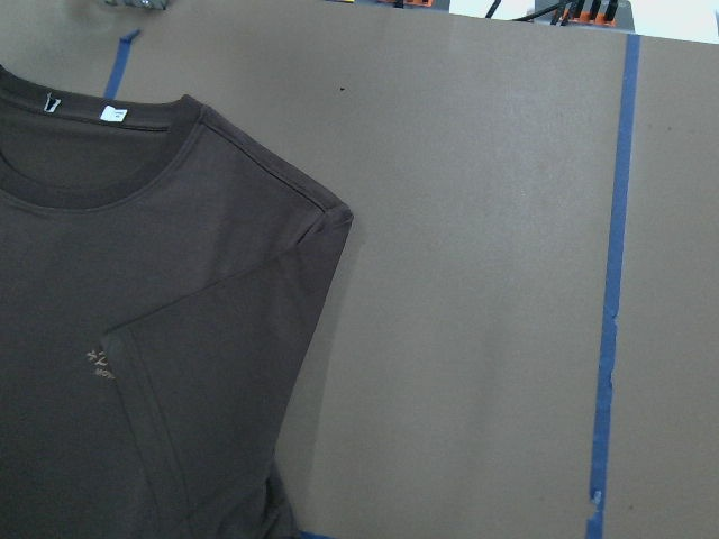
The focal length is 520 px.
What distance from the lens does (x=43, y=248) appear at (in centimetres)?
38.9

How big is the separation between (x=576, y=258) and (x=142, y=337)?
1.021 feet

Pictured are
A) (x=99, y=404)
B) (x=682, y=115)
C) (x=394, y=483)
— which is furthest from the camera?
(x=682, y=115)

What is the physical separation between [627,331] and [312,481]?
232 millimetres

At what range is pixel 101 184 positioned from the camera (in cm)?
39.9

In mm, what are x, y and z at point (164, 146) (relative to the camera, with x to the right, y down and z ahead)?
(-152, -94, 403)

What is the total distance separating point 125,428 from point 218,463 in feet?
0.230

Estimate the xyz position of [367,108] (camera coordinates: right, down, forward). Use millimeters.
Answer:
(5, -123, 401)

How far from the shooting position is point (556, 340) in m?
0.351

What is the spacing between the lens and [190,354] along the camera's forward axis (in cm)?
36.4

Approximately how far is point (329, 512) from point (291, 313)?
0.434 ft

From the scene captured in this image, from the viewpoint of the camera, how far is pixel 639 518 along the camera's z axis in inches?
12.66

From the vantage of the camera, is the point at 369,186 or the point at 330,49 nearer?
the point at 369,186

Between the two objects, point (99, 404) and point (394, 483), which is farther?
point (99, 404)

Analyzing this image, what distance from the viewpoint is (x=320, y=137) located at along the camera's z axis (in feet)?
1.306

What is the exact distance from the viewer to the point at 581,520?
0.323m

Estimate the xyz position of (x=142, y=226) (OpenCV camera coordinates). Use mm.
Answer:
(-164, -31, 389)

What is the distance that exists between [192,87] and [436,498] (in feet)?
1.164

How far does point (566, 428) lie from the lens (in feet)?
1.106

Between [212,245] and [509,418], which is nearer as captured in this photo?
[509,418]

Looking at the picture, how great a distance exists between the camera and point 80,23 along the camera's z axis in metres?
0.437

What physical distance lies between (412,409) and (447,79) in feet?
0.819

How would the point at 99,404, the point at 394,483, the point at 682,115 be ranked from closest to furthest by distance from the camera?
1. the point at 394,483
2. the point at 99,404
3. the point at 682,115
